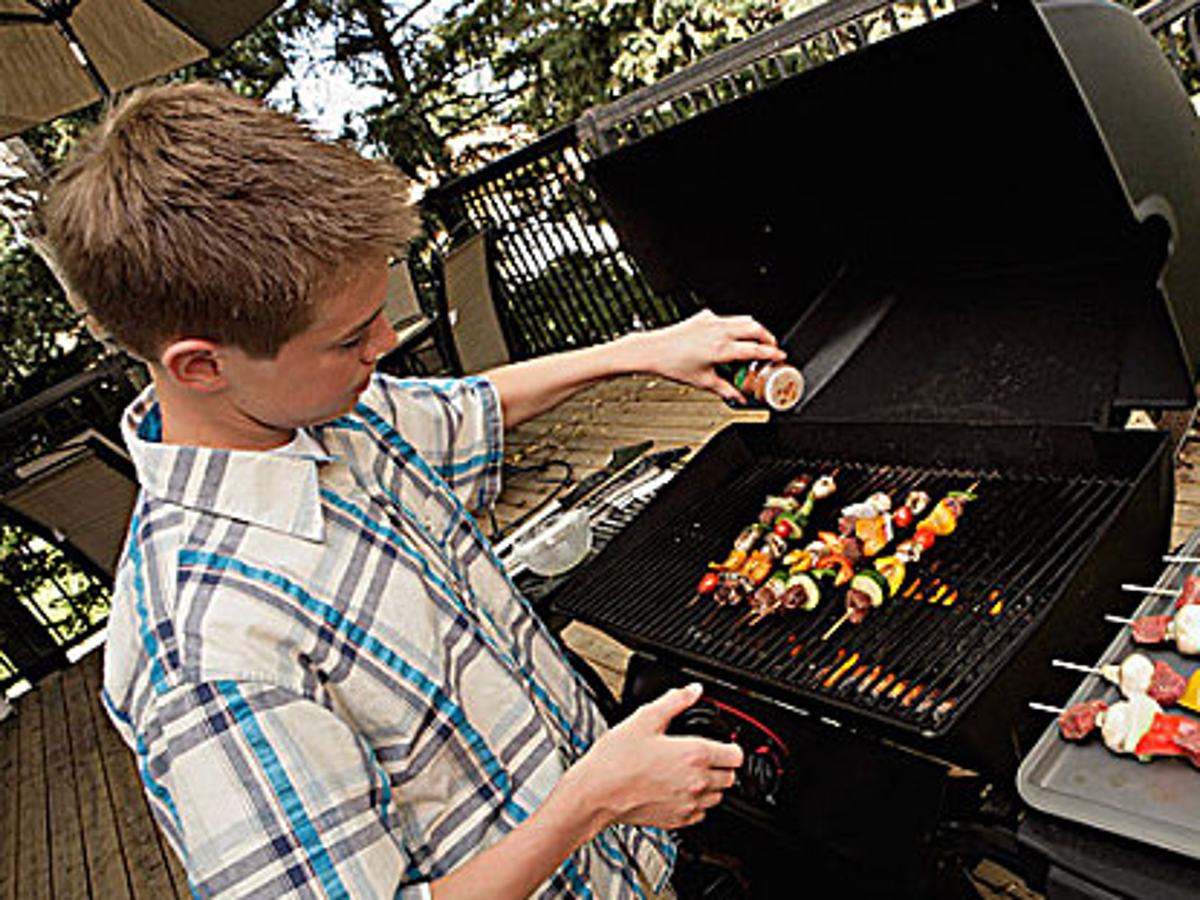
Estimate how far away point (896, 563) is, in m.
1.538
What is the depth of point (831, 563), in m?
1.582
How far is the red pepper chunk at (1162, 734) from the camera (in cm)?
104.1
